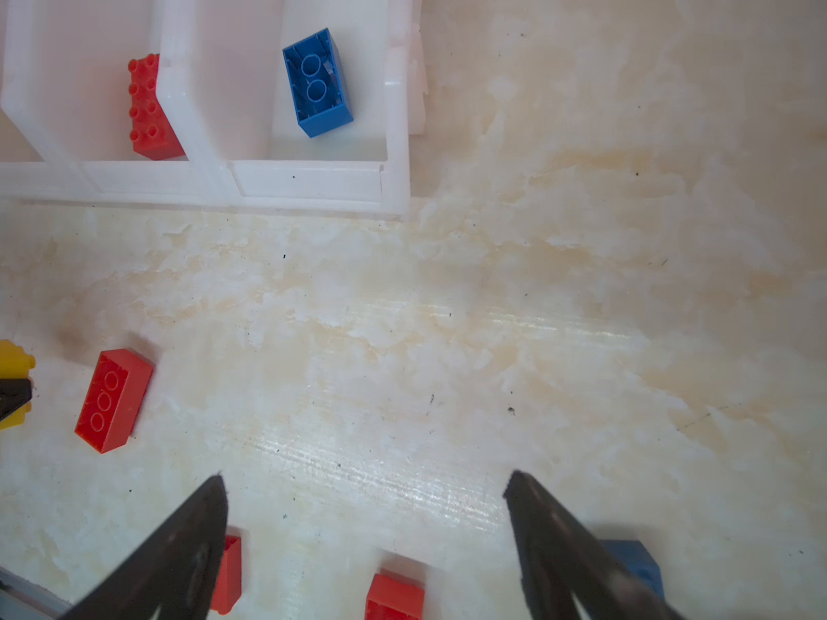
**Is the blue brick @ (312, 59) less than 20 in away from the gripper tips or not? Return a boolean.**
True

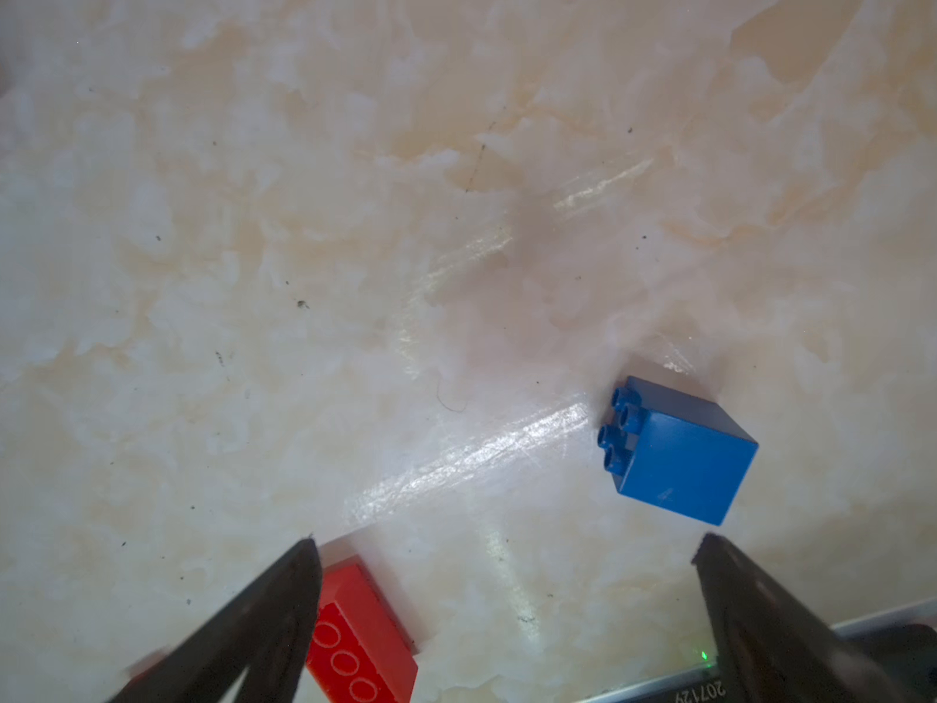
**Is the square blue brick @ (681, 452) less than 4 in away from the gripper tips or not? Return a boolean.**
True

